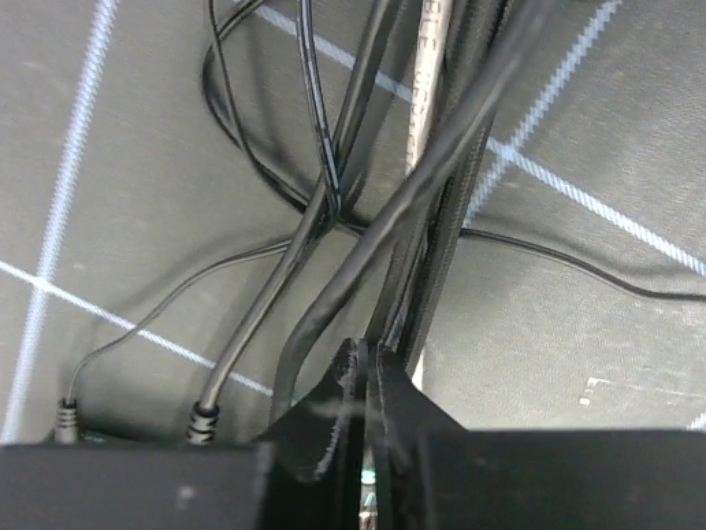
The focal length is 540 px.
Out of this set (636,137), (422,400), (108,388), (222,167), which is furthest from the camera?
(108,388)

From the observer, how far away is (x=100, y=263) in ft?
0.56

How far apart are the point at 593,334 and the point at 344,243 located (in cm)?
7.9

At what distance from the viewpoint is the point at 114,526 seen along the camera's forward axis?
0.100 ft

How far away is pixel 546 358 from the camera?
0.16 meters

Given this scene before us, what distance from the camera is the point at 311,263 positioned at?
0.523ft

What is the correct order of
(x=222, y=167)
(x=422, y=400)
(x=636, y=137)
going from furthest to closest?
(x=222, y=167) → (x=636, y=137) → (x=422, y=400)

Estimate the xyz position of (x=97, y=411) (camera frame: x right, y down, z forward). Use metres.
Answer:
(-0.095, 0.055, 0.201)

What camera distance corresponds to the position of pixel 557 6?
0.12 meters

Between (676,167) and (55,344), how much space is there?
20.0cm

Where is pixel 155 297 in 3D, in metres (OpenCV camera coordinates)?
(-0.063, 0.011, 0.174)

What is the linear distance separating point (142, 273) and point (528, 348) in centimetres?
12.2

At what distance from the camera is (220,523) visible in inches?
1.19

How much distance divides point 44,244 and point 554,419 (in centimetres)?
17.3

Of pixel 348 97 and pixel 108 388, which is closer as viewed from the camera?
pixel 348 97

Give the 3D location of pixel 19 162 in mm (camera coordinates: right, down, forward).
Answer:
(-95, -29, 159)

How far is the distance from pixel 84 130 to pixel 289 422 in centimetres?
10.9

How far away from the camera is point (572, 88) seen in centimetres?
12.7

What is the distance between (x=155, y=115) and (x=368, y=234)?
0.217 ft

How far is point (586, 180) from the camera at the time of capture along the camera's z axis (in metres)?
0.14

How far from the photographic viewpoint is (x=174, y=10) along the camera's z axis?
0.13 meters

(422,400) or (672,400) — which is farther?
(672,400)

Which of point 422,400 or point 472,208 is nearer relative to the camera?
point 422,400
